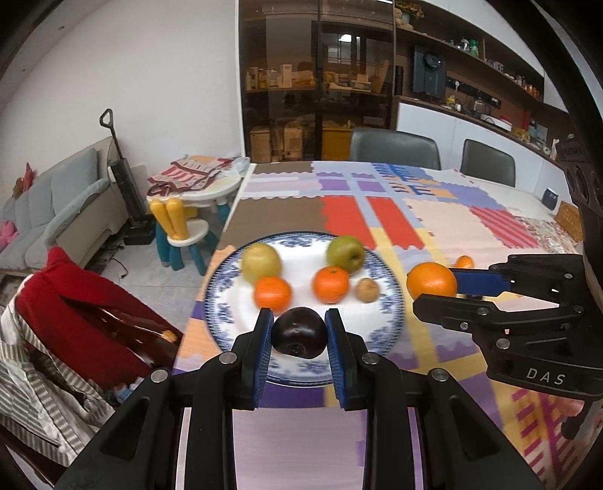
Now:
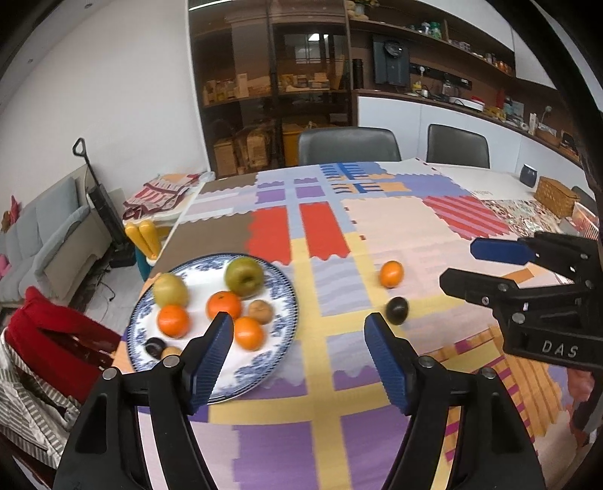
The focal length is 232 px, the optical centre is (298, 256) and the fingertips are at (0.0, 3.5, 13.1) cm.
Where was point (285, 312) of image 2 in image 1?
[389, 291]
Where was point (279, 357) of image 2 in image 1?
[396, 332]
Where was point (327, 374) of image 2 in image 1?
[431, 349]
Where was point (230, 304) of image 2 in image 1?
[342, 280]
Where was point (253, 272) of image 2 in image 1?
[359, 251]
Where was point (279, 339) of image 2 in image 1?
[390, 315]
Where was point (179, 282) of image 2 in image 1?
[275, 253]
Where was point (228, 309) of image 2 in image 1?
[339, 284]
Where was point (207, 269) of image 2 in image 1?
[293, 246]
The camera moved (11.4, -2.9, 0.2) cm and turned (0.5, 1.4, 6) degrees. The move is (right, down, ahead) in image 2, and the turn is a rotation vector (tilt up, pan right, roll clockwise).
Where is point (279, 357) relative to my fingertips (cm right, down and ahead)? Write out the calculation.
Same point in image 1: (396, 332)
Lens distortion: too large to triangulate
Depth by eye ~ 20.1 cm
Right of the camera ~ -1.8 cm
Down from the camera ~ 9.4 cm
Offset = (right, down, depth) - fingertips = (-1.8, 9.4, 20.1) - (0.0, 3.5, 13.1) = (-1.8, 5.9, 7.0) cm
Would closing now pinch that exact spot? no
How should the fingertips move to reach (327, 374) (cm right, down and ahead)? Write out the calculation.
Same point in image 1: (431, 349)
Lens distortion: too large to triangulate
Depth by eye ~ 19.8 cm
Right of the camera ~ 2.7 cm
Down from the camera ~ 11.2 cm
Offset = (right, down, depth) - fingertips = (2.7, 11.2, 19.8) - (0.0, 3.5, 13.1) = (2.7, 7.7, 6.7) cm
Would closing now pinch that exact spot? no
